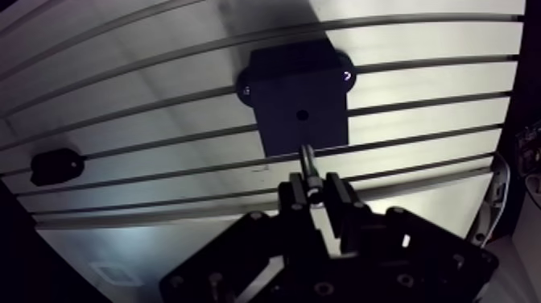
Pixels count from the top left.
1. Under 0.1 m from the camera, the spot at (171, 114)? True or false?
false
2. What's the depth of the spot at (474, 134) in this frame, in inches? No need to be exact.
approx. 13 in
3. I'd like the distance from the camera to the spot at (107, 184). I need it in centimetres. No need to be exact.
approx. 41 cm
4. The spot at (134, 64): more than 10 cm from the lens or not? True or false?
true
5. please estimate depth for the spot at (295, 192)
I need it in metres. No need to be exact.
approx. 0.15 m
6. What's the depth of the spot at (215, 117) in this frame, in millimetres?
approx. 329 mm
